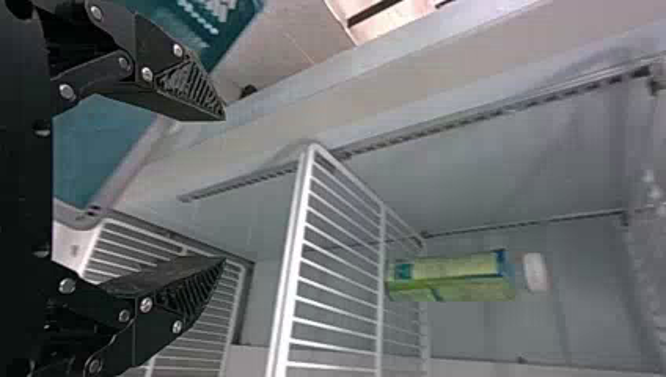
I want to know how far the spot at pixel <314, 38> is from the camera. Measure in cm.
Close to 113.3 cm.
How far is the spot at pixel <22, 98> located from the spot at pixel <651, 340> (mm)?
Just about 599 mm.
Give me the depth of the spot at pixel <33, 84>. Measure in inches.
2.8 in or so.
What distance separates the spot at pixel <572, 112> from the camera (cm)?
That's 29.3 cm.
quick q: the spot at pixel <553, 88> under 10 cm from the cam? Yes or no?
No
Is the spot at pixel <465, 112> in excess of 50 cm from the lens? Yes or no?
No
